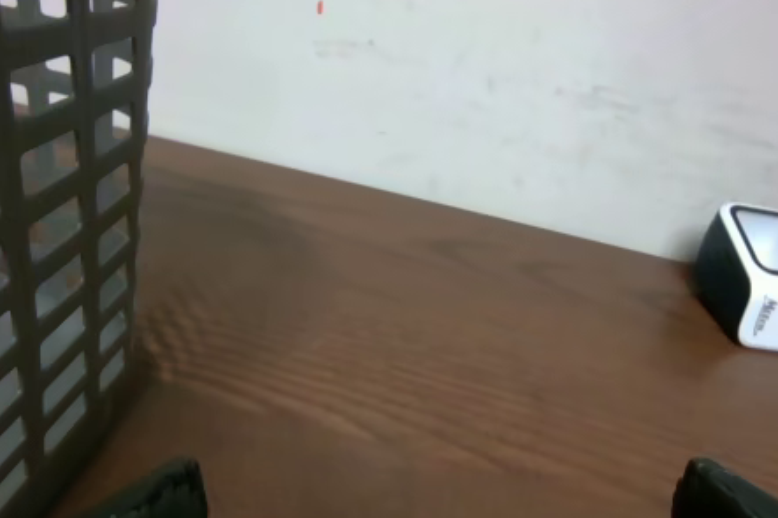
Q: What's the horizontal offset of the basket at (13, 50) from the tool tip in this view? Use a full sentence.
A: Measured sideways from the fingers, the position of the basket at (13, 50) is 10.6 cm to the left.
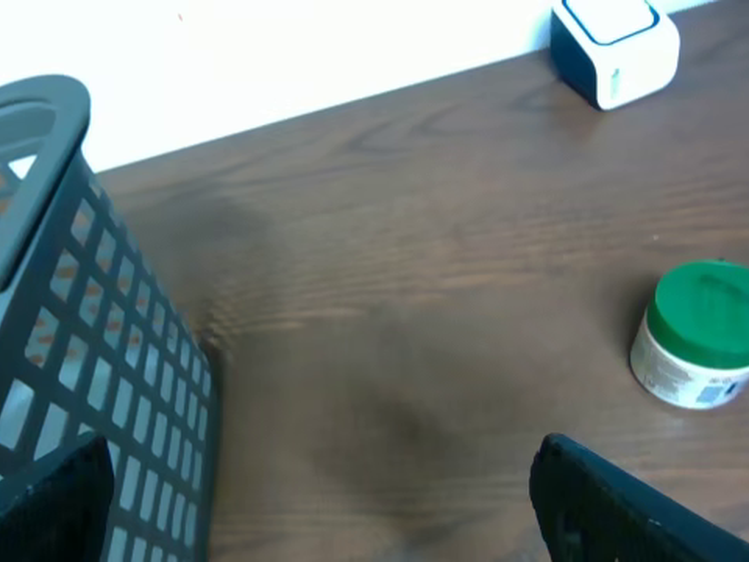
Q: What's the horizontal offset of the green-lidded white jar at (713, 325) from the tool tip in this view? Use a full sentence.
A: Measured sideways from the fingers, the position of the green-lidded white jar at (713, 325) is 23.2 cm to the right.
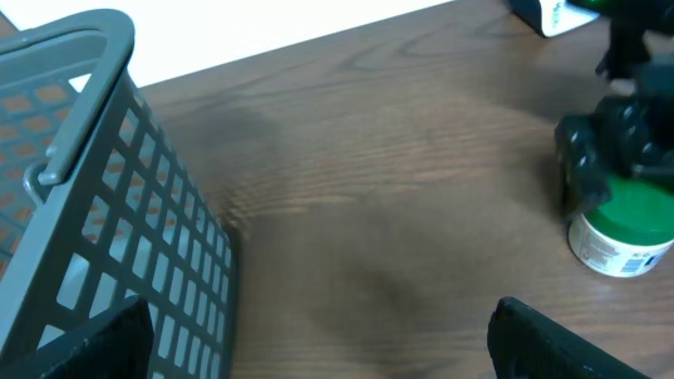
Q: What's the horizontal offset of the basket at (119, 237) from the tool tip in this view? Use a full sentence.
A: Measured sideways from the fingers, the position of the basket at (119, 237) is 12.0 cm to the left.
